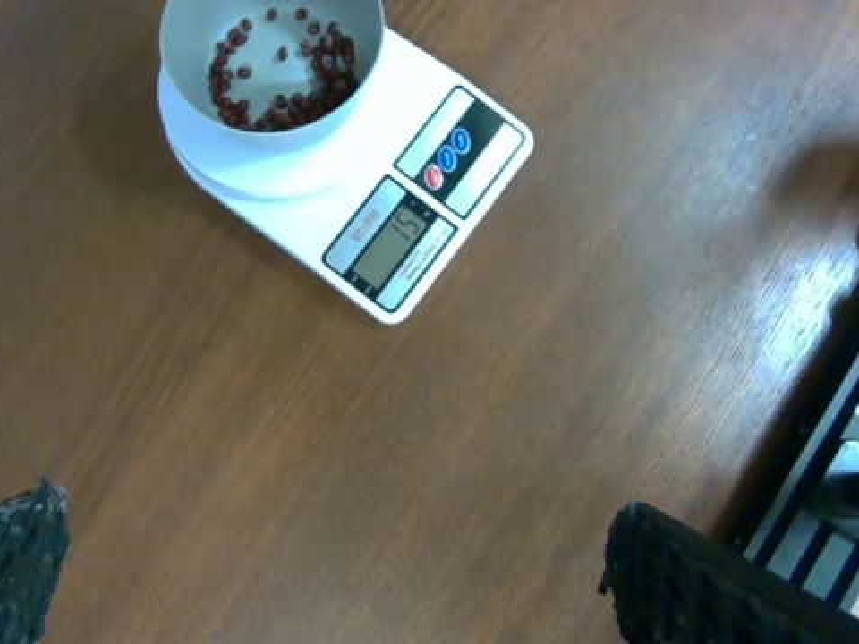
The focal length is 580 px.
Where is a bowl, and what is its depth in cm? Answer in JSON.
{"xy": [267, 83], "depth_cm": 34.7}
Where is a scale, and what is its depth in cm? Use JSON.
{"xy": [371, 203], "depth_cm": 35.5}
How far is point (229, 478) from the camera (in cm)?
35.6
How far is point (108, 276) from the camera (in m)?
0.38
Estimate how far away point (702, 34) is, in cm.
38.2
